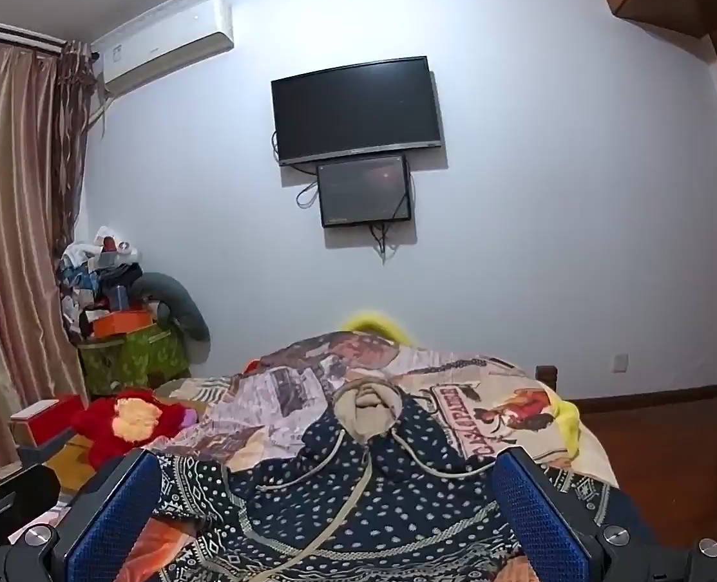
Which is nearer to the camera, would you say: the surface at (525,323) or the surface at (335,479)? surface at (335,479)
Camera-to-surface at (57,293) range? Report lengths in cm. 167
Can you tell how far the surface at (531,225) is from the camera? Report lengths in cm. 166
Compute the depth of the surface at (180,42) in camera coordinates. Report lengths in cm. 166
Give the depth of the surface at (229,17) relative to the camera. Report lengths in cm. 169
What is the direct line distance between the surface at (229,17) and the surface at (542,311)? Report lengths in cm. 220
